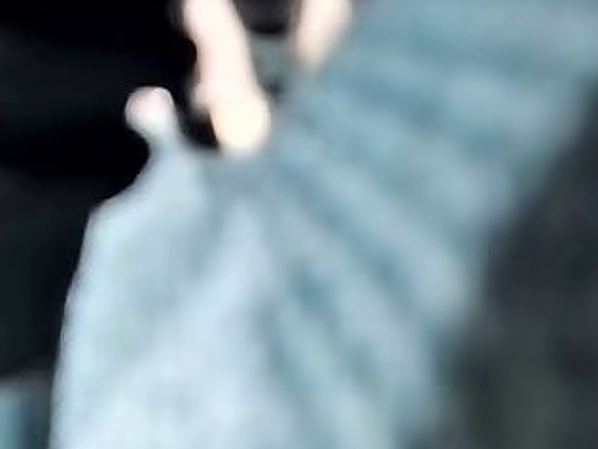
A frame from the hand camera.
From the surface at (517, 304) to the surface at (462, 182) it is 1.1 centimeters.
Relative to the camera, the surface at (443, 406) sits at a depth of 3.5 centimeters.
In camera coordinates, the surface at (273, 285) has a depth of 4.3 centimeters.
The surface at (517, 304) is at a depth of 4.1 centimeters.
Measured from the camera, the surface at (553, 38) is 3.6 centimeters away.
